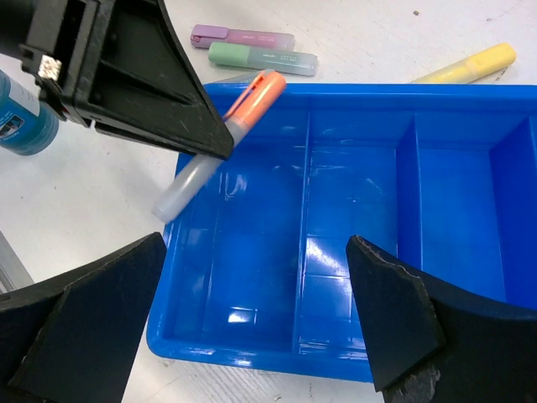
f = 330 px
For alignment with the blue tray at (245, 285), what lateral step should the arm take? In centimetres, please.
Left 1.4 cm.
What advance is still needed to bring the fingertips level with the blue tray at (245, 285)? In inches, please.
About 1.8 in.
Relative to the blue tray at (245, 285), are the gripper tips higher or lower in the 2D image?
Higher.
